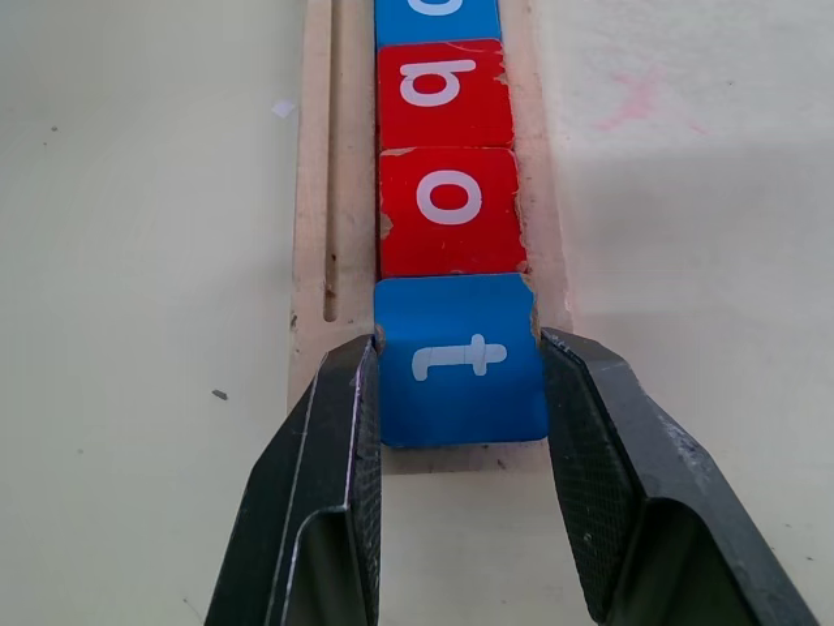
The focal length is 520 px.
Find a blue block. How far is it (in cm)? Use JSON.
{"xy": [473, 390], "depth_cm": 9.6}
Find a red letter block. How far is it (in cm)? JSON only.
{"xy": [447, 198], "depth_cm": 11.4}
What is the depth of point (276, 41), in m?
0.138
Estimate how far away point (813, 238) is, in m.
0.117
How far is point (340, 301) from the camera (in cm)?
11.3
